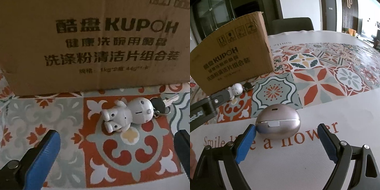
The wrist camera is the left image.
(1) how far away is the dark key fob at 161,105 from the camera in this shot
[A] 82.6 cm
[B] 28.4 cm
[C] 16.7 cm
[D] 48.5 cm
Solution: [C] 16.7 cm
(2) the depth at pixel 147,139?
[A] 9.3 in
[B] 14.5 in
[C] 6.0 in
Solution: [C] 6.0 in
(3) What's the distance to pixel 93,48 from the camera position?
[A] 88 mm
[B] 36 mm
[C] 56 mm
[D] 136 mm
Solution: [D] 136 mm
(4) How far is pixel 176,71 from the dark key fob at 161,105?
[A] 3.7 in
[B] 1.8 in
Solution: [B] 1.8 in
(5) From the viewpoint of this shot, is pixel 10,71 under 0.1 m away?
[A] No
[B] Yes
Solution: [A] No
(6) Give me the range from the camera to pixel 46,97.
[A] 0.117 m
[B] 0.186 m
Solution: [B] 0.186 m
